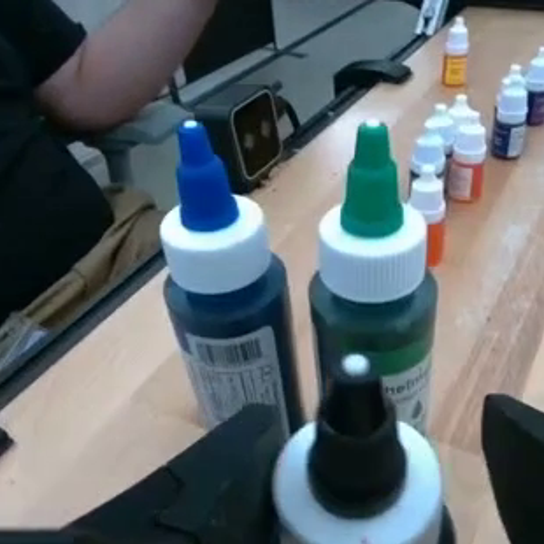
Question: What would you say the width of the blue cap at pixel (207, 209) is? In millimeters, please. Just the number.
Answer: 11

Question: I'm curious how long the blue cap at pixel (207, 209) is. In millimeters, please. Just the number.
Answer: 24

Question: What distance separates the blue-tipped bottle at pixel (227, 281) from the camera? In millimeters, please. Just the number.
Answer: 146

